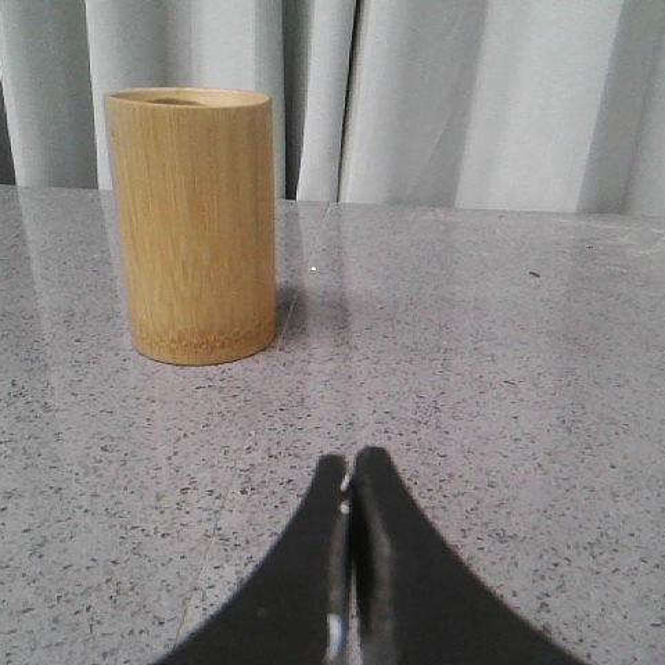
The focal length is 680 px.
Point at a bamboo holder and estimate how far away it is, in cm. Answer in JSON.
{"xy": [193, 223], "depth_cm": 32.0}
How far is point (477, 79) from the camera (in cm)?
66.7
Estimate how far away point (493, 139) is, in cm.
68.0
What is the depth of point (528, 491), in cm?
26.7
